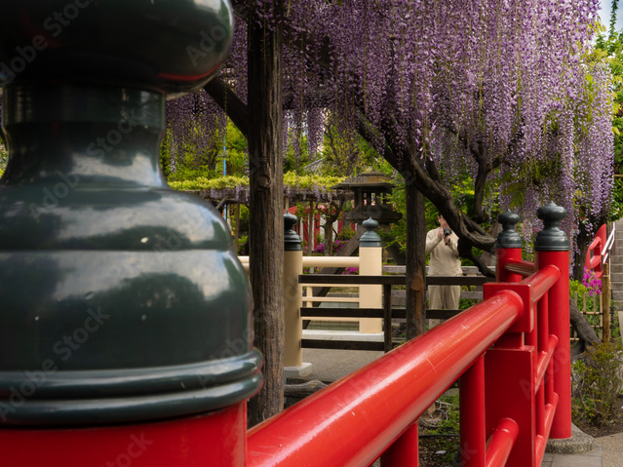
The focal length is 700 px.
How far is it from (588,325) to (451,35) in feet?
13.9

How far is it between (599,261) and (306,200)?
8780 mm

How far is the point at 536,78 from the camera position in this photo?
4866mm

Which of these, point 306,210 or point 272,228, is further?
point 306,210

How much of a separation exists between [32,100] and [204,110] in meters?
5.68

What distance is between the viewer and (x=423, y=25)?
3944 millimetres

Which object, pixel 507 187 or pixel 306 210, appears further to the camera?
pixel 306 210

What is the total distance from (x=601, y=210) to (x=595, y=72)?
1.88 m

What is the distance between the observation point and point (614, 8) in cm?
1214

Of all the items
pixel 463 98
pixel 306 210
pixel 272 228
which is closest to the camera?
pixel 272 228

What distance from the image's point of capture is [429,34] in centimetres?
403

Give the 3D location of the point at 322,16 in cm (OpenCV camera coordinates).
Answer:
(7, -139, 441)

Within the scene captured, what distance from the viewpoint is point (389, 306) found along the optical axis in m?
6.98

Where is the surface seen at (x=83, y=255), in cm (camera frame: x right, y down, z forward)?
(-12, 1, 36)

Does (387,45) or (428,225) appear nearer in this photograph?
(387,45)

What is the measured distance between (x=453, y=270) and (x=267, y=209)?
17.9ft

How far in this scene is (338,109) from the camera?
511 cm

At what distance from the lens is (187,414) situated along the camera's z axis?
1.26ft

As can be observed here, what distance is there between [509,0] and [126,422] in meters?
3.93

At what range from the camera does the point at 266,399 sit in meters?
3.95

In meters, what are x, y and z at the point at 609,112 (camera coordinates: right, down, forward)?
(3.40, -1.38, 7.99)

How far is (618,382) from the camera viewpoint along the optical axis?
18.9 feet

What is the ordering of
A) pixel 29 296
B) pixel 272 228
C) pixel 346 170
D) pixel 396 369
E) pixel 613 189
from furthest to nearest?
pixel 613 189 > pixel 346 170 > pixel 272 228 > pixel 396 369 > pixel 29 296
